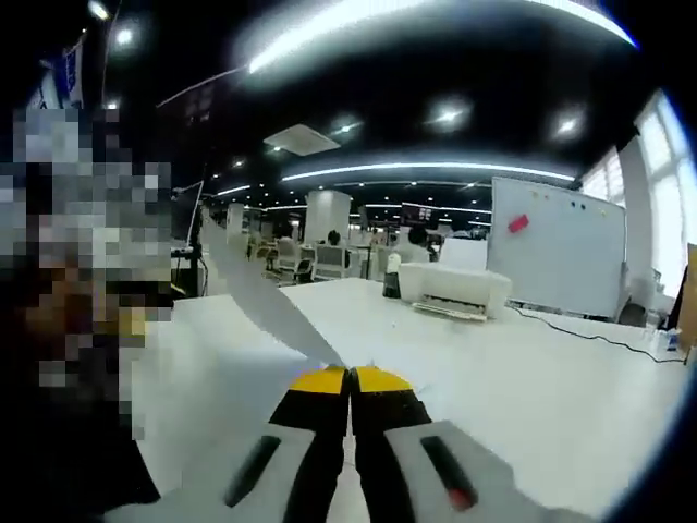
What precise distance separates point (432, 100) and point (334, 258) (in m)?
2.56

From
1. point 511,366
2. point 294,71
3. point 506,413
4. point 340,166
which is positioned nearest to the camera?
point 506,413

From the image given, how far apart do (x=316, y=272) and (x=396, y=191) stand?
3523 mm

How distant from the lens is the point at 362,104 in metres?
2.53

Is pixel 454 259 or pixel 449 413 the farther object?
pixel 454 259

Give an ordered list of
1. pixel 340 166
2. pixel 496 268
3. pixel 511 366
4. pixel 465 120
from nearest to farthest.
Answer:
pixel 511 366 → pixel 496 268 → pixel 465 120 → pixel 340 166

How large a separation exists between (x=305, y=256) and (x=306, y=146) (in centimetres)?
187.2

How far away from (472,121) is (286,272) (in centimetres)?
393.4

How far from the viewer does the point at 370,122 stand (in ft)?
9.78

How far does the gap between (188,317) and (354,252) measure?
322.6 cm

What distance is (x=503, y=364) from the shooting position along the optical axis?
1.184ft

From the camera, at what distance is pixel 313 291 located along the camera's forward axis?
89.8 centimetres

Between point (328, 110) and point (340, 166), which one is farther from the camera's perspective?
point (340, 166)

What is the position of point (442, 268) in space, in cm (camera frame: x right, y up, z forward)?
(34.1, -1.4, 79.2)

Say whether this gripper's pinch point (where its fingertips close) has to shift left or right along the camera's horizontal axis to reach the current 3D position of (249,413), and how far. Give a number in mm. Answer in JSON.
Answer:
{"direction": "left", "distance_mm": 131}

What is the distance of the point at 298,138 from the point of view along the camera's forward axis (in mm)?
3040

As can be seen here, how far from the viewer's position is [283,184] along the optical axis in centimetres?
523.9

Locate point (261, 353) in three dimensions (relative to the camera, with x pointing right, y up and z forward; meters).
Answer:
(-0.157, -0.160, 0.369)

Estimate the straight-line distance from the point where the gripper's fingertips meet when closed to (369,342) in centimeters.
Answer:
36.4

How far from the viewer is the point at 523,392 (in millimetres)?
254

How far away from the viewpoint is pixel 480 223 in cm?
474.1

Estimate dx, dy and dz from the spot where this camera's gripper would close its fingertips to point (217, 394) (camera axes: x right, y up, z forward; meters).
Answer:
(-0.186, -0.117, 0.103)

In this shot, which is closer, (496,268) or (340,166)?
(496,268)

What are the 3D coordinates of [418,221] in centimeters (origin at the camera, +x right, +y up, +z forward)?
(98.7, 61.4, 312.4)

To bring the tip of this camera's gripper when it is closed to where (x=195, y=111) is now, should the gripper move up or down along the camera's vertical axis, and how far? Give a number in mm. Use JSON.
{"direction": "up", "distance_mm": 666}

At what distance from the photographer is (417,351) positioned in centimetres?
44.0

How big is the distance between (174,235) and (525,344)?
1.27 metres
